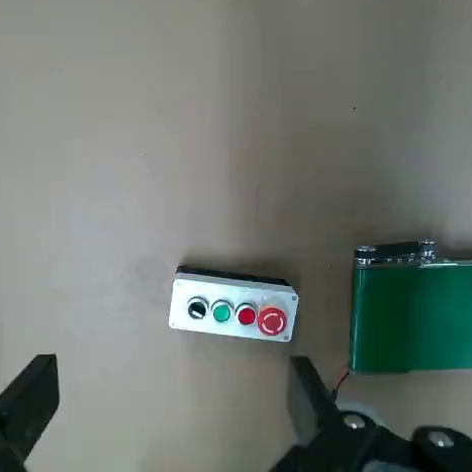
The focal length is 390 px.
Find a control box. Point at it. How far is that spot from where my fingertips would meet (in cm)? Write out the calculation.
Where the fingertips would meet: at (176, 362), depth ≈ 15.6 cm
Control box: at (233, 304), depth ≈ 52.7 cm
Forward = object depth − fingertip depth = 52.7 − 15.6 = 37.1 cm
Right of the fingertips ≈ 5.8 cm
Down from the fingertips ≈ 4.3 cm
Distance = √(forward² + right² + down²) = √(37.1² + 5.8² + 4.3²) = 37.8 cm
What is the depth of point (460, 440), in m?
0.088
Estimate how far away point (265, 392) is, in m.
0.627
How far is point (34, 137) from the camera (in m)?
0.552
